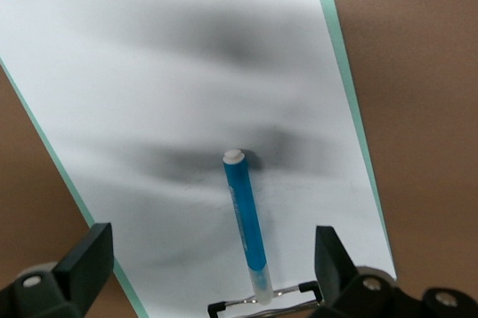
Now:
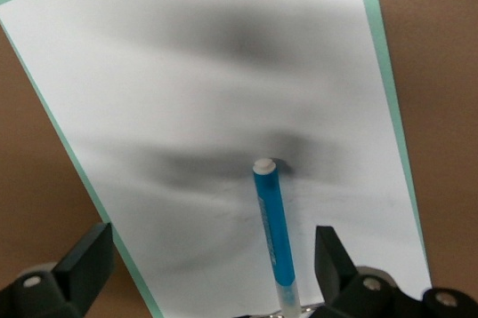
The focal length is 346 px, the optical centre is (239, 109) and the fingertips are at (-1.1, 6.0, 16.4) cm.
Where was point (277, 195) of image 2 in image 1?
[247, 183]
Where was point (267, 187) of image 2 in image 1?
[237, 177]
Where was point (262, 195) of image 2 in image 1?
[232, 184]
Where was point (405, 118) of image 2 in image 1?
[363, 110]
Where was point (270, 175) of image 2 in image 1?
[238, 165]
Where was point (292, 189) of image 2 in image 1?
[261, 178]
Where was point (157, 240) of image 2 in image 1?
[138, 234]
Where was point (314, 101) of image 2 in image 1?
[286, 96]
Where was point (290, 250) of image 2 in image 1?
[261, 236]
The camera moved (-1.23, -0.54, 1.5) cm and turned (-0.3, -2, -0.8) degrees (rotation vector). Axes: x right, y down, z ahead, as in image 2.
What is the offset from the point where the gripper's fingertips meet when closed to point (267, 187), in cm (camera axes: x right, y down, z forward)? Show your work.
In image 1: (237, 177)
Lens distortion: small
Corrected for the turn = (237, 177) rotated by (0.3, 2, 0.8) degrees = (248, 175)
Parallax in x = 248 - 267 = -19 px
Pixels from centre = 248 - 239 = 9 px
Depth = (focal length * move right - pixels from centre * move ahead) / parallax = (346 * (-1.23) - 9 * 1.5) / (-19) = (-425.58 - 13.5) / (-19) = -439.08 / (-19) = 23.1 cm
Right of the camera = (x - centre x) * depth / focal length = (267 - 239) * 23.1 / 346 = 1.9 cm
Down from the camera = (y - centre y) * depth / focal length = (187 - 109) * 23.1 / 346 = 5.2 cm
Offset = (right, down, depth) - fingertips = (1.9, 5.2, 23.1) - (-1.1, 6.0, 16.4) = (3.0, -0.8, 6.7) cm
Would the fingertips close on that exact spot? no
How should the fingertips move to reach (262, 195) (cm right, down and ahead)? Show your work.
In image 1: (232, 184)
Lens distortion: small
Corrected for the turn = (232, 184) rotated by (0.3, 2, 0.8) degrees = (243, 182)
Parallax in x = 243 - 262 = -19 px
Pixels from centre = 243 - 239 = 4 px
Depth = (focal length * move right - pixels from centre * move ahead) / parallax = (346 * (-1.23) - 4 * 1.5) / (-19) = (-425.58 - 6) / (-19) = -431.58 / (-19) = 22.7 cm
Right of the camera = (x - centre x) * depth / focal length = (262 - 239) * 22.7 / 346 = 1.5 cm
Down from the camera = (y - centre y) * depth / focal length = (195 - 109) * 22.7 / 346 = 5.6 cm
Offset = (right, down, depth) - fingertips = (1.5, 5.6, 22.7) - (-1.1, 6.0, 16.4) = (2.6, -0.4, 6.3) cm
Would the fingertips close on that exact spot? no
